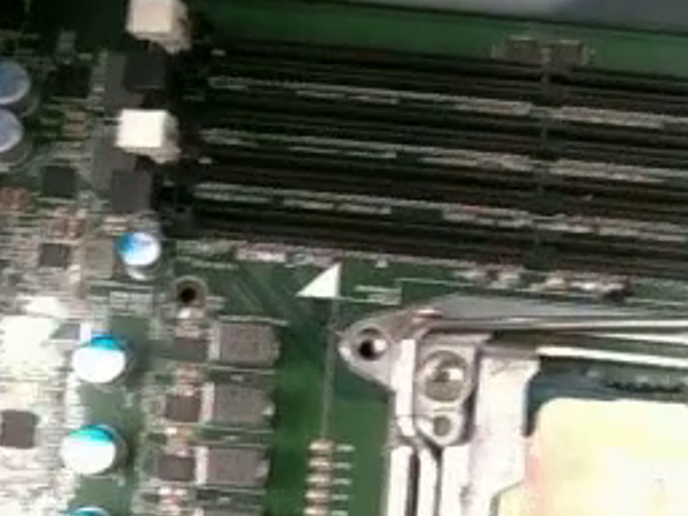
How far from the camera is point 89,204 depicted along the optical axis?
0.19m

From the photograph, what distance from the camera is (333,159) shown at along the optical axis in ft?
0.62

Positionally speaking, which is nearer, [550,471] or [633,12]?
[550,471]

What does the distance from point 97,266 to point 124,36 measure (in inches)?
1.71

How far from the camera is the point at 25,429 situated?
17.8 centimetres

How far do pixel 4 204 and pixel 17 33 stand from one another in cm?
3.3

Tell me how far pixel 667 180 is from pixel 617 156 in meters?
0.01

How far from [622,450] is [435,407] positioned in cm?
3.1

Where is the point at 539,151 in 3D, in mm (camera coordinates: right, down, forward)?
(35, -19, 192)

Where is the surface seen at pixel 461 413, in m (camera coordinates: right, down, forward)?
(0.020, 0.026, 0.178)

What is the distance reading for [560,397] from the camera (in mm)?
178

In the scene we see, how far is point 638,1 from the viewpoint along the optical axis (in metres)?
0.19

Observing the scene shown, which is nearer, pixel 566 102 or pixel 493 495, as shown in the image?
pixel 493 495

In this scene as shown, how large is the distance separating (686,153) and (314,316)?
0.240 ft

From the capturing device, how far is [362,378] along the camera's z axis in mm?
183

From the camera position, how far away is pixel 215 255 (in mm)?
186

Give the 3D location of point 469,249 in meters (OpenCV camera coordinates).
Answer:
(0.022, -0.001, 0.188)

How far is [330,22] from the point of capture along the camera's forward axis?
7.73 inches

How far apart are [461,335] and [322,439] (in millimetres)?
30

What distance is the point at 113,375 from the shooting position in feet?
0.57
